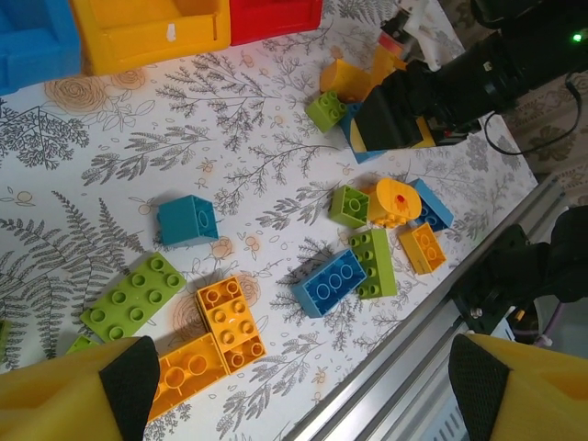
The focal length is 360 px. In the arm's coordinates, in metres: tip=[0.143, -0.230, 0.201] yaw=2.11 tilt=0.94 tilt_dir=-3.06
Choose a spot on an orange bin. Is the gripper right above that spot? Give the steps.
Orange bin: at (119, 39)
Going straight down, the gripper lands at: (168, 354)
Offset right in the image ≈ -0.063 m
Offset up in the image ≈ 0.211 m
Image right, in the arm's axes = (cos(yaw), sin(yaw)) = (cos(2.11), sin(2.11)) = (-0.513, 0.858)
Image up, in the arm's axes = (-sin(yaw), cos(yaw)) = (-0.858, -0.513)
Move = offset right × image right + offset up × image up = -0.063 × (-0.513, 0.858) + 0.211 × (-0.858, -0.513) = (-0.149, -0.162) m
New position = tip + move = (0.143, -0.230) + (-0.149, -0.162) = (-0.006, -0.392) m
Length of the move = √((-0.149)² + (-0.162)²) = 0.220 m
Lined up (within 0.02 m)? 0.220 ≥ 0.02, so no
